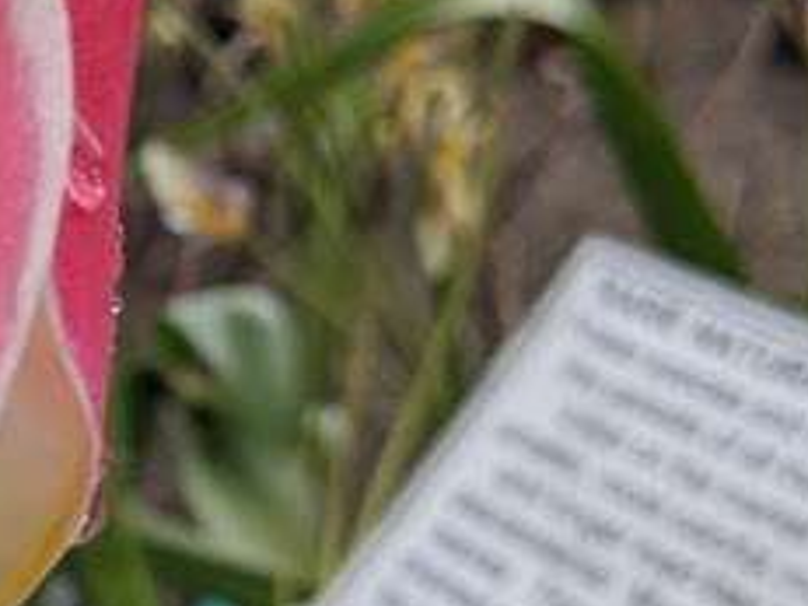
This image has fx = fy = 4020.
What's the camera's distance to the green leaf at [592, 61]? Give it in meters. Digits only.

0.435

